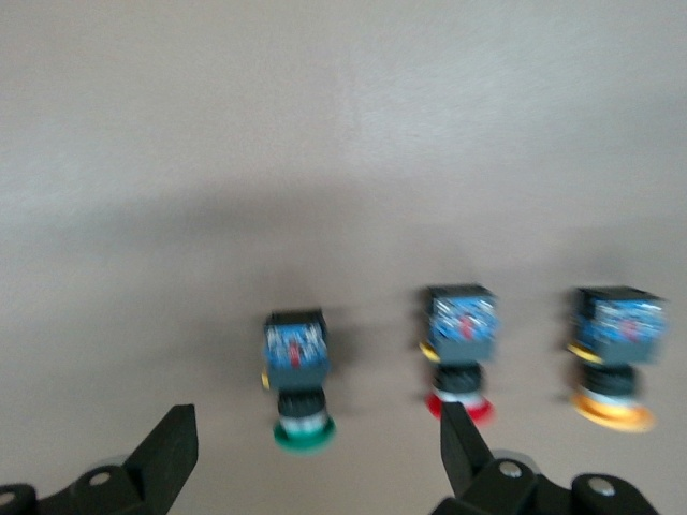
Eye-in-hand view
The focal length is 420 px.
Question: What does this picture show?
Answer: Three small box-shaped devices with coloured round ends sit on a plain pale surface, with black gripper fingers reaching in from the bottom.

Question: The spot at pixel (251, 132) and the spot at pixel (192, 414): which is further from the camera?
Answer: The spot at pixel (251, 132).

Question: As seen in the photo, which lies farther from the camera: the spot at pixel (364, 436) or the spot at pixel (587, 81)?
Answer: the spot at pixel (364, 436)

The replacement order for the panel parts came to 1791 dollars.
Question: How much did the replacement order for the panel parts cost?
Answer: It cost 1791 dollars.

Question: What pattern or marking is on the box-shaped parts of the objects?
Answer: Mottled blue and white with a red mark

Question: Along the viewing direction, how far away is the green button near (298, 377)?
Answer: The green button near (298, 377) sits about 22.7 centimeters away.

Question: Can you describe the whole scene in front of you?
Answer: You are looking at a mostly bare, pale grey surface with soft shadows across it. Three similar dark and blue objects stand out in the lower part of the view, ending in green, red and yellow-orange discs. Your black gripper fingers show along the bottom edge, and the picture is a little blurry.

